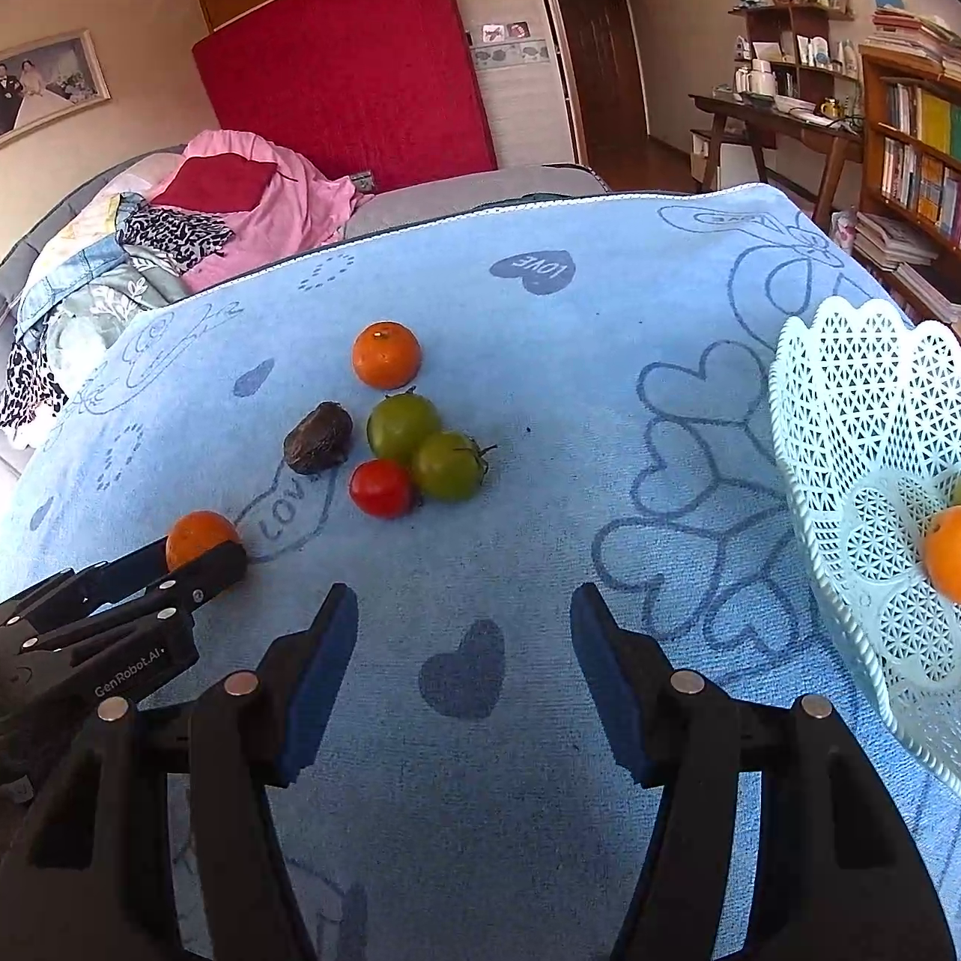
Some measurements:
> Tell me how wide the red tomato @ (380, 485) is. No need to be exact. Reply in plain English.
3 cm, roughly.
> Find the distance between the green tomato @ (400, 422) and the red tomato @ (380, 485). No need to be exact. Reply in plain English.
3 cm
